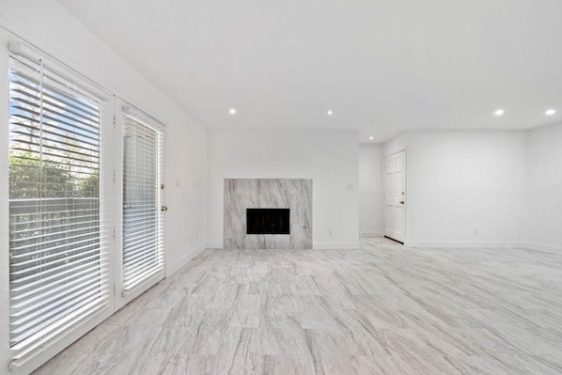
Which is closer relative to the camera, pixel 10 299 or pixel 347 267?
pixel 10 299

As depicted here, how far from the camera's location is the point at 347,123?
5541 millimetres

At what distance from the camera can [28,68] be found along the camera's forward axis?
1804 millimetres

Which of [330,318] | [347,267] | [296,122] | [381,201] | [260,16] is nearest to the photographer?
[260,16]

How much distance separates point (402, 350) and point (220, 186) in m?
4.81

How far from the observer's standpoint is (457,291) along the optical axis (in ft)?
10.9

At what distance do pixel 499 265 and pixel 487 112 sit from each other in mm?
2656

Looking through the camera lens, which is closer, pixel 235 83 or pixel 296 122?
pixel 235 83

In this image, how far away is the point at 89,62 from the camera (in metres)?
2.41

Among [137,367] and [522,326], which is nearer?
[137,367]

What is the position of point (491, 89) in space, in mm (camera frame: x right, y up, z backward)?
(2881, 1332, -3741)

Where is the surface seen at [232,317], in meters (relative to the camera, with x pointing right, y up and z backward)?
(-0.46, -1.24, -2.60)

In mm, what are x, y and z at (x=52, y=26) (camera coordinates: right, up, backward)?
(-1650, 1158, -2006)

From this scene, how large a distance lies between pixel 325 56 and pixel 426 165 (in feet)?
14.8

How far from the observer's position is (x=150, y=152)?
139 inches

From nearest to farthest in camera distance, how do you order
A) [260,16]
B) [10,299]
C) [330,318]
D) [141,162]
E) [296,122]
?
[10,299]
[260,16]
[330,318]
[141,162]
[296,122]

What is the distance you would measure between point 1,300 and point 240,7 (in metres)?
2.46

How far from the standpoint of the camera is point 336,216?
20.0ft

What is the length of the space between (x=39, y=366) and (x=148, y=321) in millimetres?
780

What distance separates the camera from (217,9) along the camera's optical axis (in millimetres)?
2129

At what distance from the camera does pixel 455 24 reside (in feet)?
7.53

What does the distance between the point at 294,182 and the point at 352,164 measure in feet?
4.50

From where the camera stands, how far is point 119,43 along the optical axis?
2.62m
